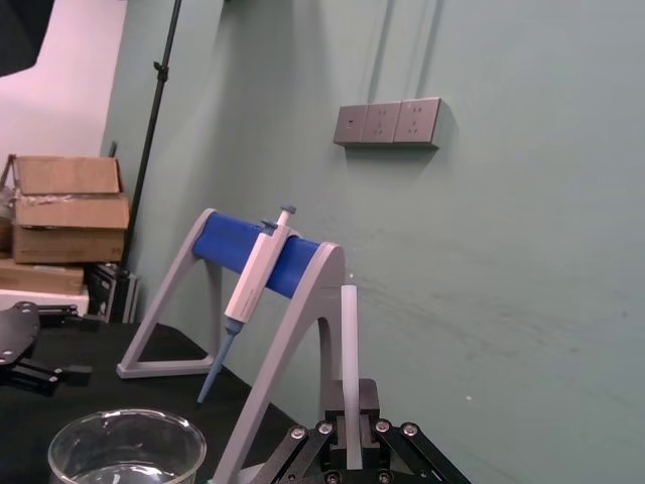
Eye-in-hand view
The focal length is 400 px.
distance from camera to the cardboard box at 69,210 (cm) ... 162.4
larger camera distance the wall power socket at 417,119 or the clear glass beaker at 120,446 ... wall power socket
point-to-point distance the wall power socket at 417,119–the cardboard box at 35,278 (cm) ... 160.3
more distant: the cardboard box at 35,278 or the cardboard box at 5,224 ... cardboard box at 5,224
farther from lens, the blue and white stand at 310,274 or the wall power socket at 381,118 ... wall power socket
